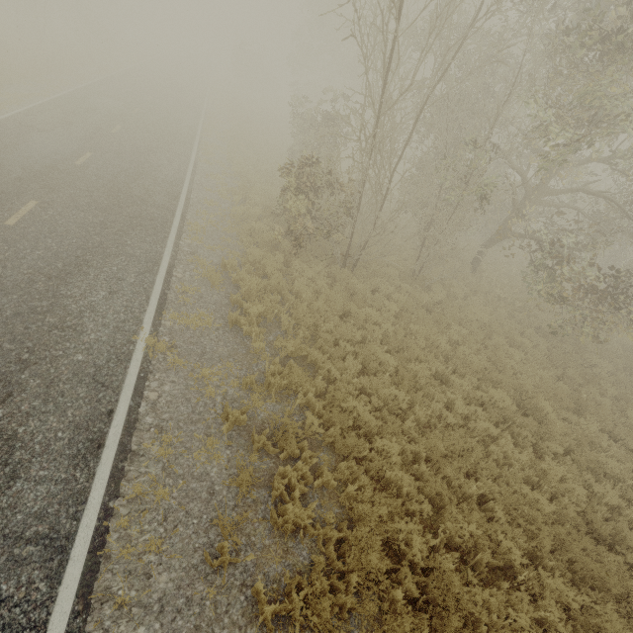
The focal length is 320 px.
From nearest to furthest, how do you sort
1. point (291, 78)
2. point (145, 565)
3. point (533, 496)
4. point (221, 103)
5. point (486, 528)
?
point (145, 565)
point (486, 528)
point (533, 496)
point (221, 103)
point (291, 78)

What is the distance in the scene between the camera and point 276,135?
2697 cm

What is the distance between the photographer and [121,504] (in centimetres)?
448

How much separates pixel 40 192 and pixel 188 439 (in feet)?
30.3

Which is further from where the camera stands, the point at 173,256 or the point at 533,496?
the point at 173,256

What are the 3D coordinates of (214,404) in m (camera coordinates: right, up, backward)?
(-2.00, -1.71, -6.18)

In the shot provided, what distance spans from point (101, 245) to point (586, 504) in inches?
510

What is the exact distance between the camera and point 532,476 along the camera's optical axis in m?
7.09

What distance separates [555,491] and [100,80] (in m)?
33.6

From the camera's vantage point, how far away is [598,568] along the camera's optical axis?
18.4 ft

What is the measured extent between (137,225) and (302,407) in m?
7.70

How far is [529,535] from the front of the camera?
5.93 meters

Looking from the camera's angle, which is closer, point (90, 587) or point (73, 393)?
point (90, 587)

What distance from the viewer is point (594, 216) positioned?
14.3 m

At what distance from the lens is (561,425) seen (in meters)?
8.19

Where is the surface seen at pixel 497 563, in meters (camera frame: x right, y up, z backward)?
(3.06, -4.15, -5.33)

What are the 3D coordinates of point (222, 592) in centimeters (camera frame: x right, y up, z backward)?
(-123, -361, -414)

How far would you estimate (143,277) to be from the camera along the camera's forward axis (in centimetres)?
809

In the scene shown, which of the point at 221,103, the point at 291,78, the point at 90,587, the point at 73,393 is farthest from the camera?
the point at 291,78

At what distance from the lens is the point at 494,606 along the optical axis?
484cm

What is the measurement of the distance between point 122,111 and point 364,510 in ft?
76.3

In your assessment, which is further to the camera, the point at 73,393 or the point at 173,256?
the point at 173,256

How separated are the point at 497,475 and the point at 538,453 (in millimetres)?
1914
